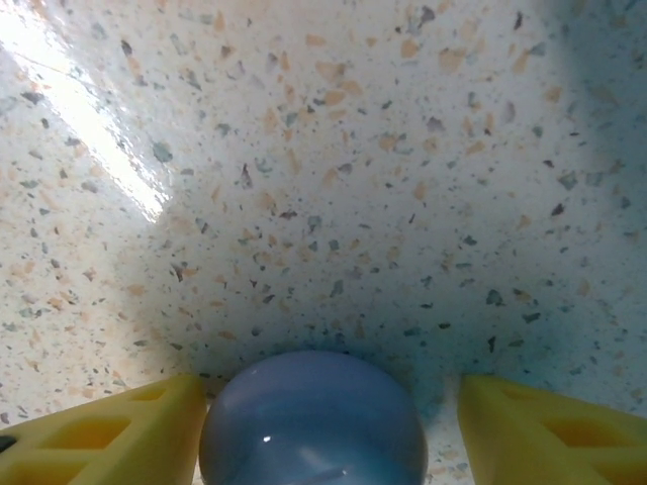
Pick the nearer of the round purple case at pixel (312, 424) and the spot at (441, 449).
round purple case at pixel (312, 424)
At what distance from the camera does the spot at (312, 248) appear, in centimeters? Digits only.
7.8
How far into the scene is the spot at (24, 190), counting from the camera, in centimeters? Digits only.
7.5
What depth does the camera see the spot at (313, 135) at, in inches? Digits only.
2.7
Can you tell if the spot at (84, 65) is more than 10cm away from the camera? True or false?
false
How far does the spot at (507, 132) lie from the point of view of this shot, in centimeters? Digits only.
6.8
